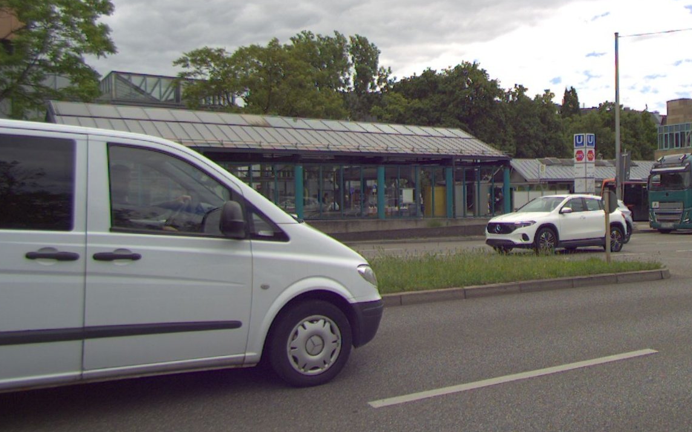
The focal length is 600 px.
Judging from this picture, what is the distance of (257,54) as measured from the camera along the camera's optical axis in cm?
3119

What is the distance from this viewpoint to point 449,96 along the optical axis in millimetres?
63617

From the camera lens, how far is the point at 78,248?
4.01 meters

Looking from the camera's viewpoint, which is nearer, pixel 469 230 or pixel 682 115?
pixel 469 230

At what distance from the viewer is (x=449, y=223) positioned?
23.9m

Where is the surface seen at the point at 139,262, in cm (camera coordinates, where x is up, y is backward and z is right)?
(-29, -415, -132)

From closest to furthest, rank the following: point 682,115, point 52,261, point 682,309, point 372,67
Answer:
point 52,261, point 682,309, point 682,115, point 372,67

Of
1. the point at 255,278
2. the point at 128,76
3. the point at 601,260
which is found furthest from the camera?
the point at 128,76

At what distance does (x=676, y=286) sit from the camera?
853 centimetres

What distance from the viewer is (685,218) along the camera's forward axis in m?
27.1

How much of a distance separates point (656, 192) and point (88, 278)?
30151 mm

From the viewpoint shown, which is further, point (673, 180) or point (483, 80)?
point (483, 80)

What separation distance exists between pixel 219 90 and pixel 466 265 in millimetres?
26564

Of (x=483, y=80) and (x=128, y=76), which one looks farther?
(x=483, y=80)

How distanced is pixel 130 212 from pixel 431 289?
4.61 metres

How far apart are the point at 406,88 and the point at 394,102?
650 cm

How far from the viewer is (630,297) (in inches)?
307

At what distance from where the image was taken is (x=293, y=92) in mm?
36739

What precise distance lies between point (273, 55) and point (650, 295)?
91.2 ft

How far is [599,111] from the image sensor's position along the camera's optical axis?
75223mm

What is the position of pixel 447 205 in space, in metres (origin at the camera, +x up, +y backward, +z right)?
(0.45, -25.43, 4.41)

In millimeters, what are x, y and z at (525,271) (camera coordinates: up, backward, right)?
(-846, -9061, 2824)

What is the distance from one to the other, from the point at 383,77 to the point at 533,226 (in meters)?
57.9
